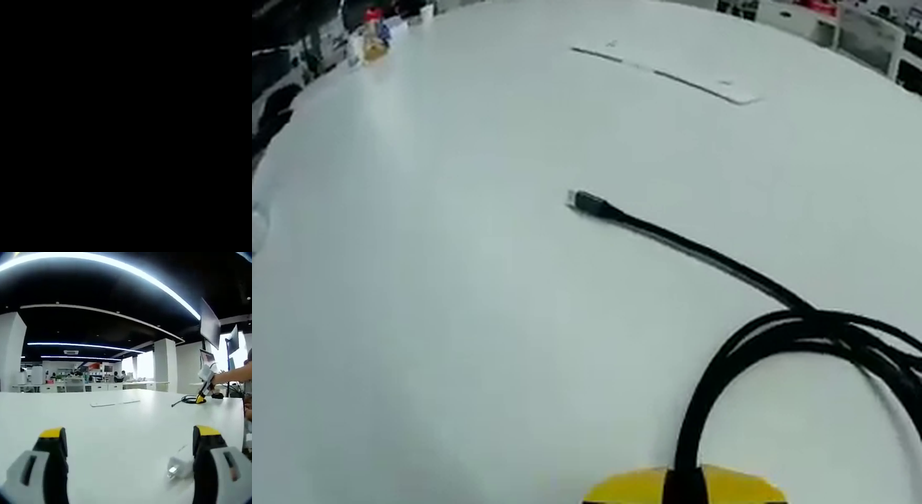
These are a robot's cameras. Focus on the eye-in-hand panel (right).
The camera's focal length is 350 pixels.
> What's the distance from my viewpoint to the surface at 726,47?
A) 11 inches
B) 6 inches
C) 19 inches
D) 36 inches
C
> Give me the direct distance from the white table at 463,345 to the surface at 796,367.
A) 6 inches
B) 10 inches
A
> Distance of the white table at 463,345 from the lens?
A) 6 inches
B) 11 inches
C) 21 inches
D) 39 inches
A
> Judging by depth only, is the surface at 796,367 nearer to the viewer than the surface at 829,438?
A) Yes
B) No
B
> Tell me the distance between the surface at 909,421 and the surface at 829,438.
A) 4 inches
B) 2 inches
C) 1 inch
B
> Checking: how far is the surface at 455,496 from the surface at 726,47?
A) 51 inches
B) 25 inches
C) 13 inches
B
